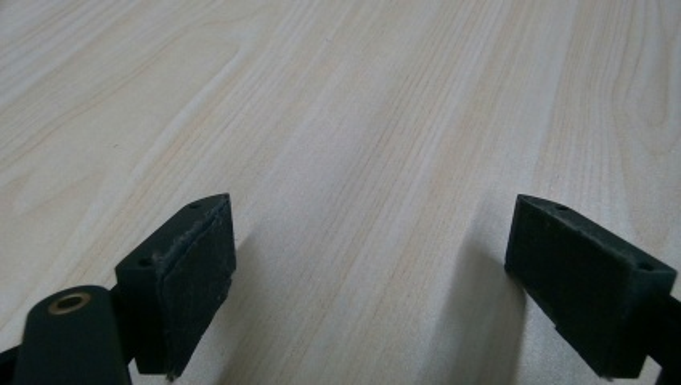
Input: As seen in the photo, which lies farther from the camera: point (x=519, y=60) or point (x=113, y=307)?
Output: point (x=519, y=60)
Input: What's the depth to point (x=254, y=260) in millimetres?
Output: 104
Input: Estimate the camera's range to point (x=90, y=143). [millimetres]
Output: 124
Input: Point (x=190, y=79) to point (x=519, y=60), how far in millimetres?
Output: 135
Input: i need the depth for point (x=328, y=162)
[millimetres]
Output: 121
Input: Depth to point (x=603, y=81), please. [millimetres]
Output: 139
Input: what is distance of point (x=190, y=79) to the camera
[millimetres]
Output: 139
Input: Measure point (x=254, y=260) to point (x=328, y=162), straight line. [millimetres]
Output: 41
